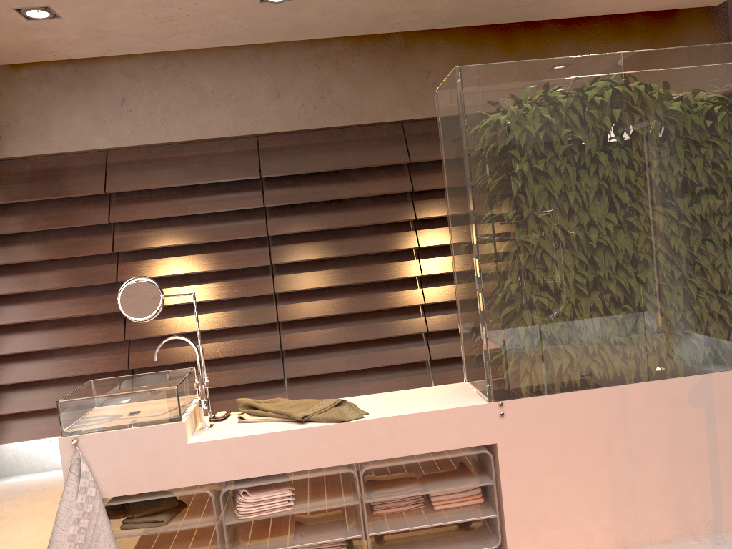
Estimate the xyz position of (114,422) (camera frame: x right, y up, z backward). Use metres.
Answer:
(-0.86, -0.51, -2.18)

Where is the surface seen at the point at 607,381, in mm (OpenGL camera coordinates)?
(886, -391, -2322)

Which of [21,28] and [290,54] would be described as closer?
[21,28]

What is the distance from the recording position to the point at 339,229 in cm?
426

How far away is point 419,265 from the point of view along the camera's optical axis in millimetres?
4255

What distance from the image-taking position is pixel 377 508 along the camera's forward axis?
2416 millimetres

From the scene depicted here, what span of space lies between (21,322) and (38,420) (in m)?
0.65

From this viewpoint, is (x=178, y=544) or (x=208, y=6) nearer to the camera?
(x=178, y=544)

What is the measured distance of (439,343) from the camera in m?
4.31

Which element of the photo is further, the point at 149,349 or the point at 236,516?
the point at 149,349

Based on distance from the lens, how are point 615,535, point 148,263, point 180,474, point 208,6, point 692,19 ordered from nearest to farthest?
1. point 180,474
2. point 615,535
3. point 208,6
4. point 148,263
5. point 692,19

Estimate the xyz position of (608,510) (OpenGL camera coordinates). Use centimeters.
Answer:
(90, -88, -235)

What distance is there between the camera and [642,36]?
436 centimetres

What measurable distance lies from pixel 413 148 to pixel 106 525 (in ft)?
9.63

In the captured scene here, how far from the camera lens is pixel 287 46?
13.6ft

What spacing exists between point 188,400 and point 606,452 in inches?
61.2

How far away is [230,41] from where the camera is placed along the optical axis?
378cm

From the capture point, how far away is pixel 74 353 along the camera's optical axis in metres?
4.12

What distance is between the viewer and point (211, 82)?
4114 mm

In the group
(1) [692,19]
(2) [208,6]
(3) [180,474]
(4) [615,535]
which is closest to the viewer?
(3) [180,474]

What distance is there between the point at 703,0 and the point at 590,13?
0.72 meters

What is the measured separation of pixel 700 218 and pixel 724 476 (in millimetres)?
975

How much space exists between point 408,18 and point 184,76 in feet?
4.88
